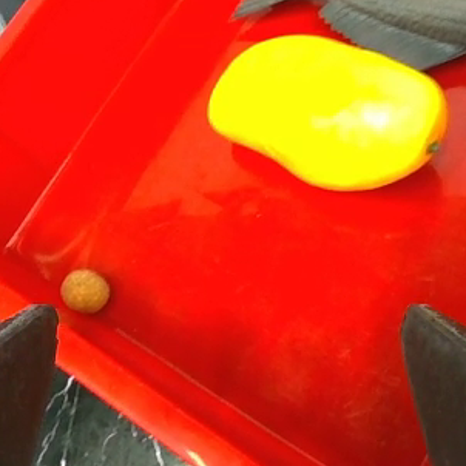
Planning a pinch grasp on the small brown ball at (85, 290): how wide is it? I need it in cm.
The small brown ball at (85, 290) measures 2.4 cm across.
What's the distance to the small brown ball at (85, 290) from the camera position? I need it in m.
The estimated depth of the small brown ball at (85, 290) from the camera is 0.306 m.
